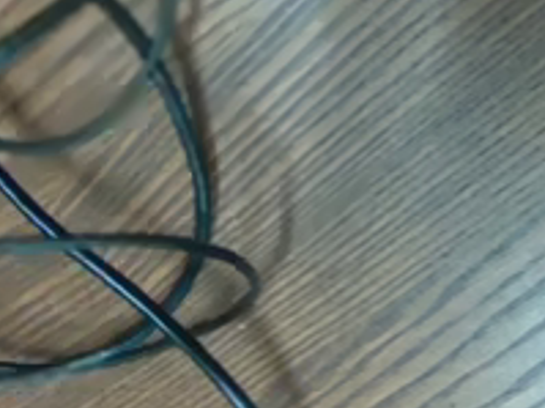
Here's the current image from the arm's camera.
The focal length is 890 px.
> Let me know whether the surface at [272, 50] is farther from the camera than 10cm. Format: JSON
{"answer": true}
> At what distance from the camera does the surface at [305, 365] appear? Report lengths in centimetres. Format: JSON
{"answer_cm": 28.8}
> I need to know: is the surface at [42, 403] over 79cm from the camera? Format: JSON
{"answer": false}
> distance from the surface at [305, 365] to the surface at [510, 368]? Report lengths in centimetres. Format: JSON
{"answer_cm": 6.4}
> For the surface at [436, 108] and the surface at [42, 343], which is farther from the camera? Format: JSON
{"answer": "surface at [42, 343]"}
> Work out how far the surface at [510, 368] is from the camera's viewpoint. Report lengths in centimetres. Format: JSON
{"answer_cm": 27.2}
> how about the surface at [346, 223], is it farther than 47cm from the camera
Format: JSON
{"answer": false}
